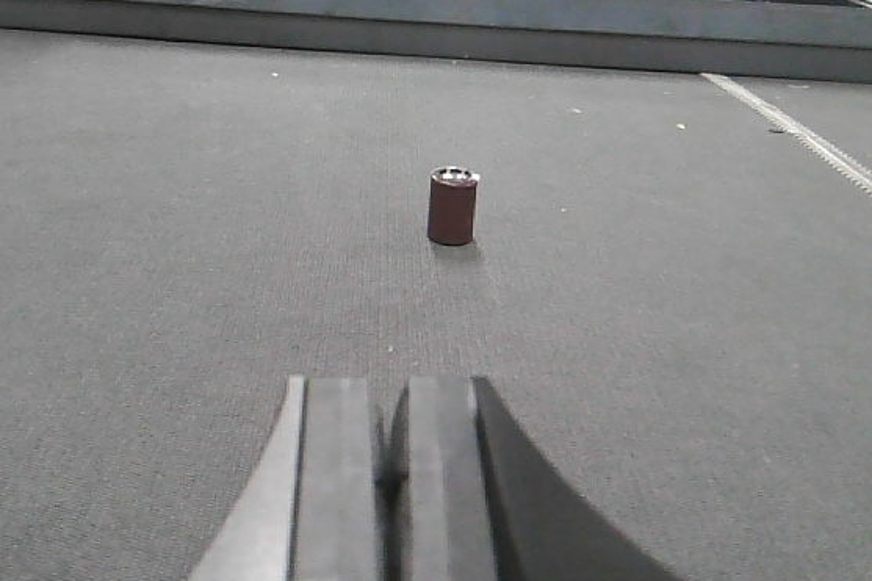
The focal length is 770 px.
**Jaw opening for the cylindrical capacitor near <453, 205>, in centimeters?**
roughly 3cm

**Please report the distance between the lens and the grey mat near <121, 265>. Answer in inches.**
roughly 17in

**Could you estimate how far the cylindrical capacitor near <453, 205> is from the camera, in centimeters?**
roughly 47cm

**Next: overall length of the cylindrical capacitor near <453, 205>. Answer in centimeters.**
roughly 5cm

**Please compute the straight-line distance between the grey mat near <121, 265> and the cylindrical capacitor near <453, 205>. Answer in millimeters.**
roughly 194mm

